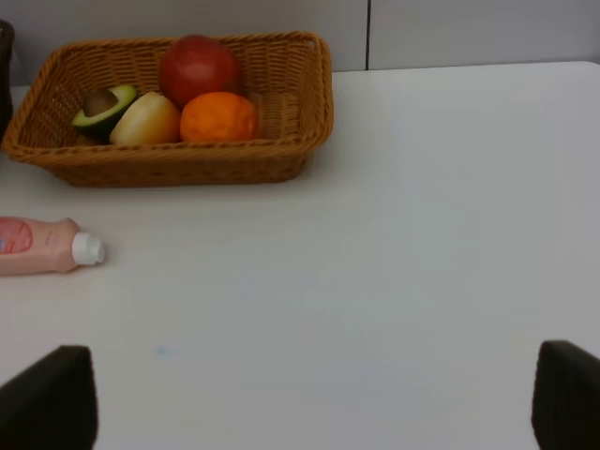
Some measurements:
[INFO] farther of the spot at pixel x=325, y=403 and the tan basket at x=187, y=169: tan basket at x=187, y=169
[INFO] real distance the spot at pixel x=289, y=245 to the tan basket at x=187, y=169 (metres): 0.11
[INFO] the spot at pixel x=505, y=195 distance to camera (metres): 0.51
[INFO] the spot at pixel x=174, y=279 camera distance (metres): 0.46
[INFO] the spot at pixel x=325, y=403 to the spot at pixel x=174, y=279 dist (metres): 0.16
